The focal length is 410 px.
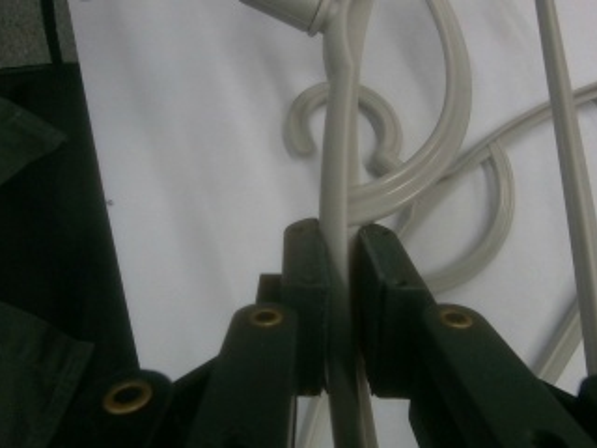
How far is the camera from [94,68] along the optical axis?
0.740ft

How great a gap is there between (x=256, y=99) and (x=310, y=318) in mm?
182

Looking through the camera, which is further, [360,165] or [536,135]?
[536,135]

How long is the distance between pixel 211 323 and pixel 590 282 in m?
0.199

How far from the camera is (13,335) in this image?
225 millimetres

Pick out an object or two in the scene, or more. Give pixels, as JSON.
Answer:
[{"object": "pale grey plastic clothes hanger", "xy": [342, 140]}]

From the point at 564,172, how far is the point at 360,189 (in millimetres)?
190

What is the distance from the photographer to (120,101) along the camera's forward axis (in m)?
0.220

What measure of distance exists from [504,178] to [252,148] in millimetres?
145

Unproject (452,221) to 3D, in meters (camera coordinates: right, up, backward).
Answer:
(0.084, 0.002, -0.221)

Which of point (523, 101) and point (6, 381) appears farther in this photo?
point (523, 101)

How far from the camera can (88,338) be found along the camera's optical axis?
24.3cm

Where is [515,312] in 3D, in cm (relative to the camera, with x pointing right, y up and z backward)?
(11.1, -4.6, -20.7)

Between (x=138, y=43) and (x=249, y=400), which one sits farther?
(x=138, y=43)

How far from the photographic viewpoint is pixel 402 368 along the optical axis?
0.076 meters

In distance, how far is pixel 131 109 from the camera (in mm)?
219

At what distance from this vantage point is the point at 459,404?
55mm

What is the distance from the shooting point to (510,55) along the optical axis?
0.895 feet
